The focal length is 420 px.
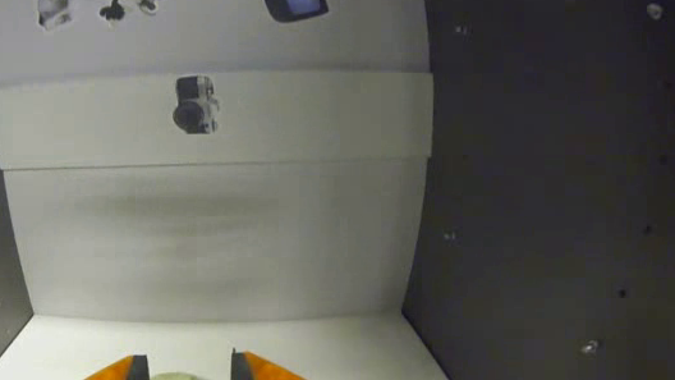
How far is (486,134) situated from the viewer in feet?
0.852

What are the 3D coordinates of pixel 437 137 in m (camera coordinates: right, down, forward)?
(0.080, -0.044, 0.319)

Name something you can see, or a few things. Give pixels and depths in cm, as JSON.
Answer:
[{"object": "cabinet floor", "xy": [356, 370], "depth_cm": 29.5}]

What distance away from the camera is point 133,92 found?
257 millimetres

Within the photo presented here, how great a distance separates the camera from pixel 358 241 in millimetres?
343

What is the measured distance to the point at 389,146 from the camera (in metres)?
0.322

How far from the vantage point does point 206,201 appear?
0.973 ft

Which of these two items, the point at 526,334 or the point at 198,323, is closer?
the point at 526,334

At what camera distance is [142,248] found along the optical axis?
0.966 feet

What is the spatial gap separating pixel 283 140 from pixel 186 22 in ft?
0.391

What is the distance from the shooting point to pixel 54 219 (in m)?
0.267

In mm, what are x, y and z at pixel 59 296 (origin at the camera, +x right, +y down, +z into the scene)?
(-227, 108, 287)

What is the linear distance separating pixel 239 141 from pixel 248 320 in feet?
0.580

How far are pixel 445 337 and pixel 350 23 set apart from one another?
0.275 metres

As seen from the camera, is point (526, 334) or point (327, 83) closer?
point (526, 334)

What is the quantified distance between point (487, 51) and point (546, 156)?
84mm

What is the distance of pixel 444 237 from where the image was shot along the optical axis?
31.7 cm
